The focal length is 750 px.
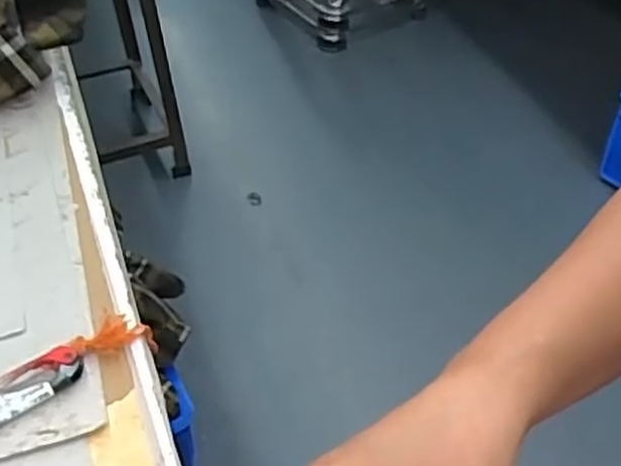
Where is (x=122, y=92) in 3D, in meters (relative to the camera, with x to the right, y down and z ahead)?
(-0.403, -0.299, 1.627)

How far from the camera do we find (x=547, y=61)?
190.6 centimetres

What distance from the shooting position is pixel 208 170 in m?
1.52

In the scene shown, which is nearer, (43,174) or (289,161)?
(43,174)

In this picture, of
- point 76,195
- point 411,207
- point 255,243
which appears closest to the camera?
point 76,195

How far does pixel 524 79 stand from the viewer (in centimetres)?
188.5

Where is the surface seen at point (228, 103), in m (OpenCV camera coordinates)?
(-0.165, -0.261, 1.538)

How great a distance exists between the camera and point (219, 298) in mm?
1422

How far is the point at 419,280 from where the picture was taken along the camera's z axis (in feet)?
5.26

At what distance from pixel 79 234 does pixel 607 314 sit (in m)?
0.27

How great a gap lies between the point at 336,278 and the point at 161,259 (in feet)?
1.19

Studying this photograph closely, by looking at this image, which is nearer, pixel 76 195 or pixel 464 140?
pixel 76 195

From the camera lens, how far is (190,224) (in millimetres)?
1476

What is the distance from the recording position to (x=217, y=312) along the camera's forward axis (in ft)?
4.61

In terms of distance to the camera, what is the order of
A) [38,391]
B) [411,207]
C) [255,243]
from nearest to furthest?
[38,391], [255,243], [411,207]

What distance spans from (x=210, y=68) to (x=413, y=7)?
22.02 inches

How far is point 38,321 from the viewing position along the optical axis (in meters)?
0.35

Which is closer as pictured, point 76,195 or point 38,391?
point 38,391

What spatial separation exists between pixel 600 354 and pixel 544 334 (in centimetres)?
3.3

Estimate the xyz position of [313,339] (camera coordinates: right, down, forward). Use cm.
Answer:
(0.6, 21.0, 145.1)

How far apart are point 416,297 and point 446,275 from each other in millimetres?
94

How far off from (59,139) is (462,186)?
4.489 ft

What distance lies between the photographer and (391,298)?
156.8 centimetres
